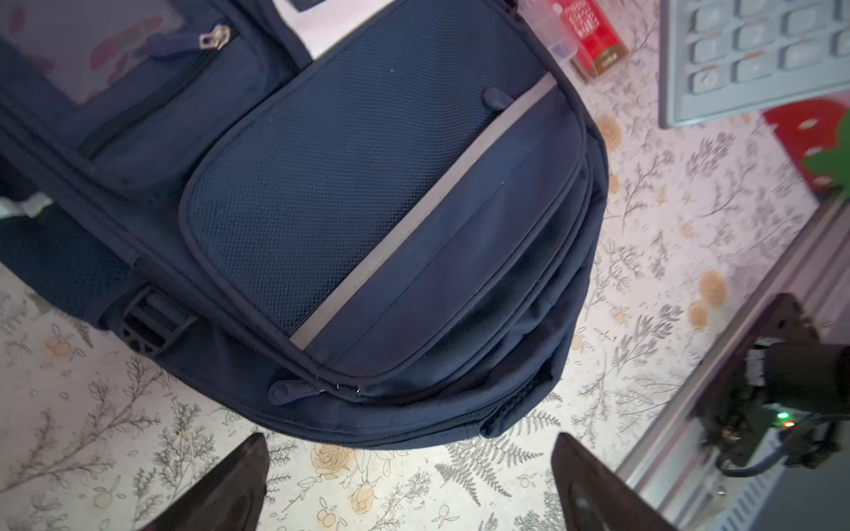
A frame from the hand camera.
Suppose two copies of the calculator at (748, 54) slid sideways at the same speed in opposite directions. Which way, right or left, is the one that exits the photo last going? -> left
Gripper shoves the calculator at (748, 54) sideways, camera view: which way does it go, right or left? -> right
